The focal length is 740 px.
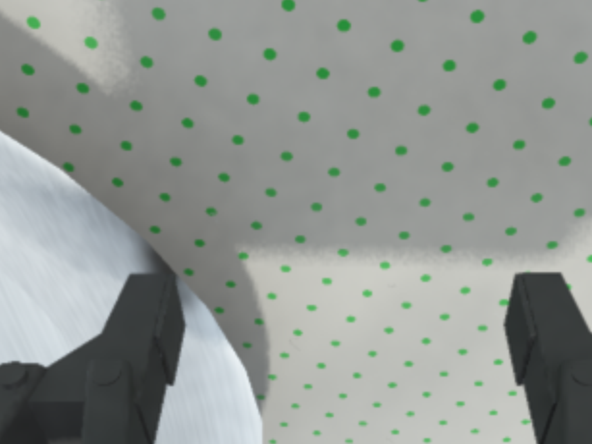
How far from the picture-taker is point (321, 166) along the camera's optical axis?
0.14 metres

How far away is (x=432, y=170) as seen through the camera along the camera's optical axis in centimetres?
14.3

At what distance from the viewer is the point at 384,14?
4.82 inches

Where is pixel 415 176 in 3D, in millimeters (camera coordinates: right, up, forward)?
(23, 9, 144)

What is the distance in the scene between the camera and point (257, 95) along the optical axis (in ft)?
0.44

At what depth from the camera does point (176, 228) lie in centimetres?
15.9

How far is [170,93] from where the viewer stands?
13.6cm

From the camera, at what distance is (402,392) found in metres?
0.19

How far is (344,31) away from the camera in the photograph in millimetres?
125

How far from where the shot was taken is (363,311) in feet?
0.56
